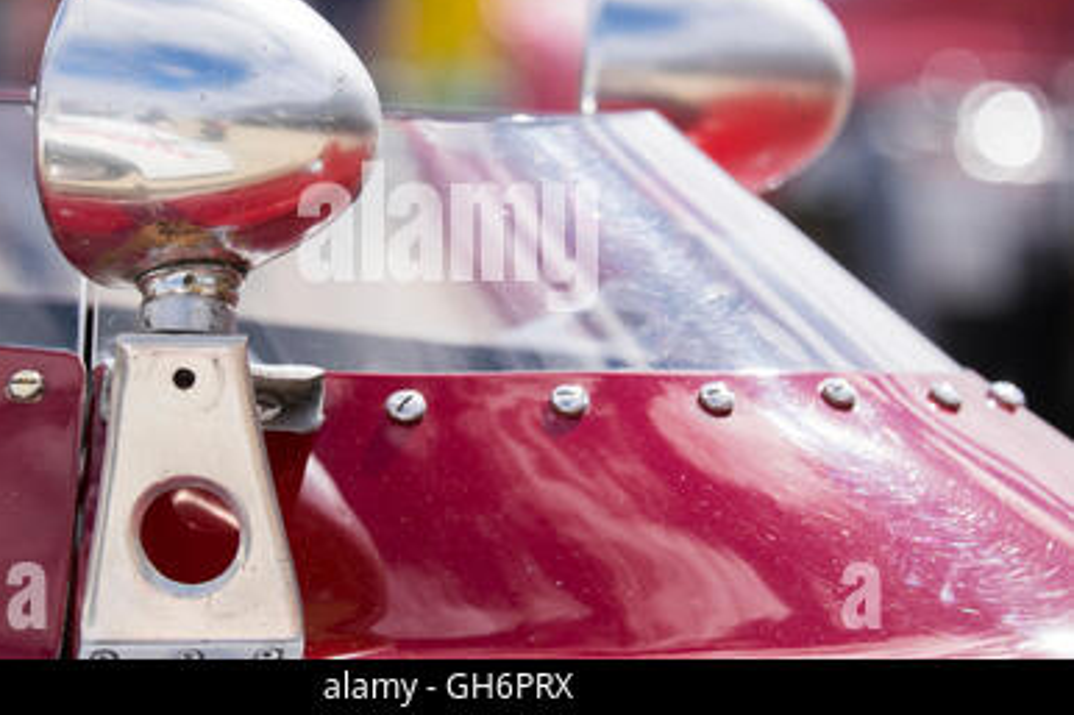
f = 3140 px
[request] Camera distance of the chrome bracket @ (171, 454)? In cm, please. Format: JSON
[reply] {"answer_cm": 82.8}
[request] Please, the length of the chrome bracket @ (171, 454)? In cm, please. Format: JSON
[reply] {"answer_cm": 8.4}
